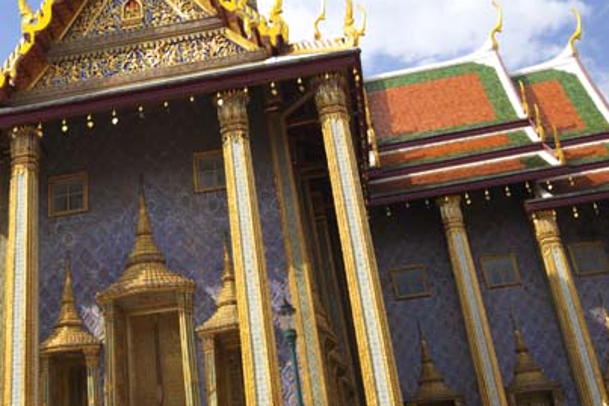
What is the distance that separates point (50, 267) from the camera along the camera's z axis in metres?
14.9

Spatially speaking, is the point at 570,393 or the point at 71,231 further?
the point at 570,393

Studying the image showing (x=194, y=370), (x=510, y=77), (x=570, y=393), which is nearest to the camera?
(x=194, y=370)

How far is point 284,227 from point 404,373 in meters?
5.41

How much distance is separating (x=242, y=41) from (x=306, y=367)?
17.7ft

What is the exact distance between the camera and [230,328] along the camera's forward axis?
552 inches

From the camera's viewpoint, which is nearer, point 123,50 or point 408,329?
point 123,50

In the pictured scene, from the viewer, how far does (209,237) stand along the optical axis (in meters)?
14.9

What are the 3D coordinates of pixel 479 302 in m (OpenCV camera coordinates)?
(3.17, 1.82, 18.06)

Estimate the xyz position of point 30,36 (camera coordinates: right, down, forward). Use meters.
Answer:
(-4.74, -2.90, 15.10)

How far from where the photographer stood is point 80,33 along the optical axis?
15668 millimetres

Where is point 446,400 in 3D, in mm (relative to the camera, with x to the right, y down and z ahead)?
(2542, 3661, 18079)

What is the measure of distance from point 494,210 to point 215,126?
7.09 m

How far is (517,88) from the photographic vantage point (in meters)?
23.8

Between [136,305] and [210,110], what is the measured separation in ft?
12.0

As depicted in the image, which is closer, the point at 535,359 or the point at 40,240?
the point at 40,240

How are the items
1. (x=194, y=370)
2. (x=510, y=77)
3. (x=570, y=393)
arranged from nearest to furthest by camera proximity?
1. (x=194, y=370)
2. (x=570, y=393)
3. (x=510, y=77)

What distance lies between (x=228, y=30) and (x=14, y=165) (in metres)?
4.27

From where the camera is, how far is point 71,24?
1579cm

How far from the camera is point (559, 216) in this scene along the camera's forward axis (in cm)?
1990

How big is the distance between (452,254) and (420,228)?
1.31m

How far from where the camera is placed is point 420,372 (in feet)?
60.2

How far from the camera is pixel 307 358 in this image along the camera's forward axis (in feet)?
44.6
